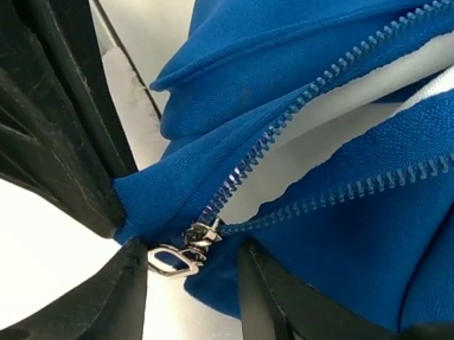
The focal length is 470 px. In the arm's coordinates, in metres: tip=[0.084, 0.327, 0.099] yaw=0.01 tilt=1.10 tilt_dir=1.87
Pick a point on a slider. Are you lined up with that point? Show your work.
Slider: at (202, 237)
Going straight down, the gripper lands at: (191, 249)
Error right in the image ≈ 0.007 m
Error up in the image ≈ 0.004 m
Image right, in the arm's axes = (cos(yaw), sin(yaw)) = (cos(0.01), sin(0.01)) = (1.000, 0.010)
Image up, in the arm's axes = (-sin(yaw), cos(yaw)) = (-0.010, 1.000)
Move = error right · image right + error up · image up = 0.007 · (1.000, 0.010) + 0.004 · (-0.010, 1.000) = (0.007, 0.004) m
Goal = tip + move = (0.084, 0.327) + (0.007, 0.004) = (0.091, 0.331) m
Length of the move = √(0.007² + 0.004²) = 0.008 m
Lined up (within 0.02 m)? 0.008 < 0.02, so yes
